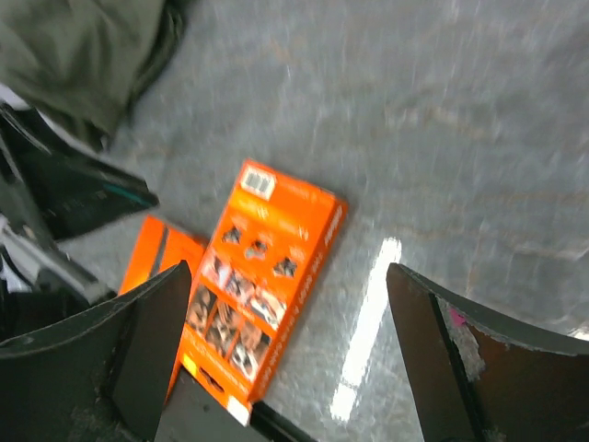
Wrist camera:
Would the olive cloth located at (78, 59) get closer to the centre if the camera's view shifted right?
Answer: no
If you push the olive cloth located at (78, 59) toward the centre of the photo, on which side of it are you, left or right?
Answer: left
